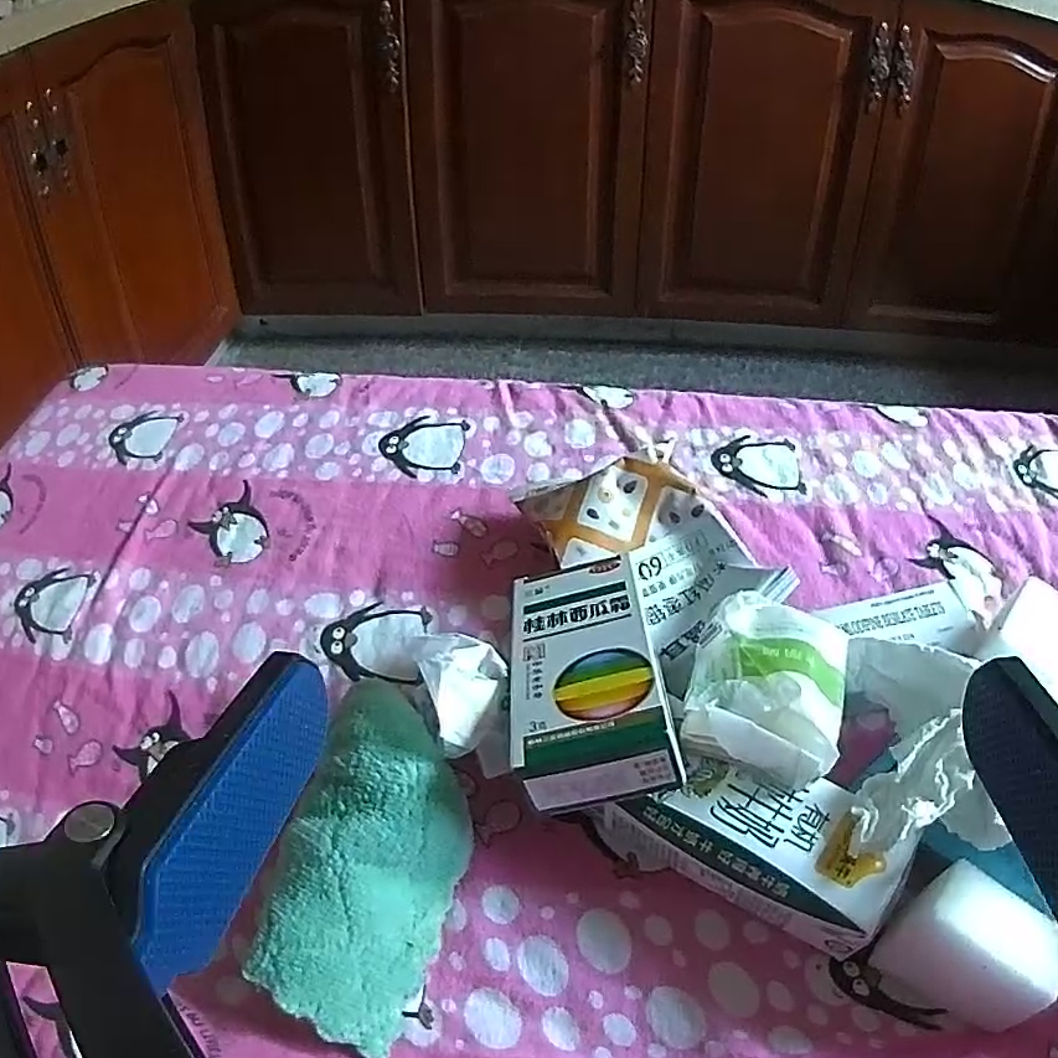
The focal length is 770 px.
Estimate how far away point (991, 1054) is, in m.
0.17
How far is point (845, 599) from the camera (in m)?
0.36
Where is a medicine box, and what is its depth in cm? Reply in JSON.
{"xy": [588, 684], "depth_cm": 24.4}
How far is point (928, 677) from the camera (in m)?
0.27
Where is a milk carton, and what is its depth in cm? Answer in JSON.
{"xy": [754, 836], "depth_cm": 22.9}
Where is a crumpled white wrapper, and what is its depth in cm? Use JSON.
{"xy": [768, 687], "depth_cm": 25.2}
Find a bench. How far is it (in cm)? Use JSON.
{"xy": [184, 504], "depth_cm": 37.3}
